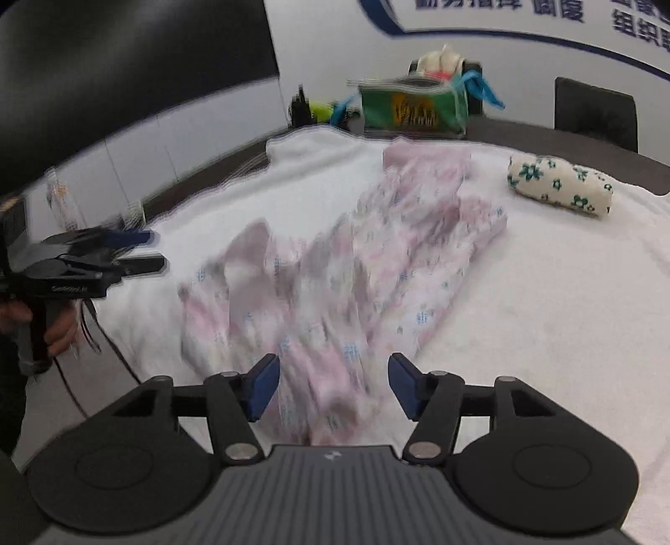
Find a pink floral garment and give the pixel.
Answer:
[355, 273]

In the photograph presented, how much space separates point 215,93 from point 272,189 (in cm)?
195.9

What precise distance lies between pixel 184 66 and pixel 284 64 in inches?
40.61

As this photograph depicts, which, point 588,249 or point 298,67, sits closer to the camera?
point 588,249

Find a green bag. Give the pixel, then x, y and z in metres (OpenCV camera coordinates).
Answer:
(414, 109), at (0.198, -0.434, 0.671)

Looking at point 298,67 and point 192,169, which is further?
point 298,67

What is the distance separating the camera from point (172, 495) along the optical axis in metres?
0.04

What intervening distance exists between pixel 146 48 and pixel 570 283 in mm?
2350

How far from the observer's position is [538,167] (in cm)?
35.4

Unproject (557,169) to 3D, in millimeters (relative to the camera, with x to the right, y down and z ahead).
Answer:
(318, -165, 340)

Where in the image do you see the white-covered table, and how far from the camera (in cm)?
(545, 314), 23.2 cm

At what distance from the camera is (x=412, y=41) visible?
1958 millimetres

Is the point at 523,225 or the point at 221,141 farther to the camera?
the point at 221,141

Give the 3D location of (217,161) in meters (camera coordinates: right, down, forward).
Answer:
(-0.356, -0.375, 0.854)

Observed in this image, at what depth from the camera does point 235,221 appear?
470 millimetres

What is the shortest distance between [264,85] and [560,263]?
8.627 feet

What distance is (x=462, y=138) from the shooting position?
0.67m

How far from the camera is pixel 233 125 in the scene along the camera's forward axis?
6.863 ft

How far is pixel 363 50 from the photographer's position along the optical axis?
2.19 meters

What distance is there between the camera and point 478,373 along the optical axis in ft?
0.68
